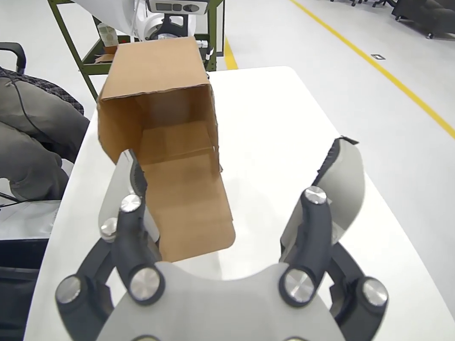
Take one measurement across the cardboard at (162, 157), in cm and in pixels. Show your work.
Actual size ~ 20.6 cm
Edges: (144, 42), (178, 259)
Size in pixels = sqrt((178 - 144)**2 + (259 - 42)**2) = 220 px
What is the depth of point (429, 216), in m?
0.953
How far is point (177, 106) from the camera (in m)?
0.228
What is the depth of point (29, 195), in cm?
63.1
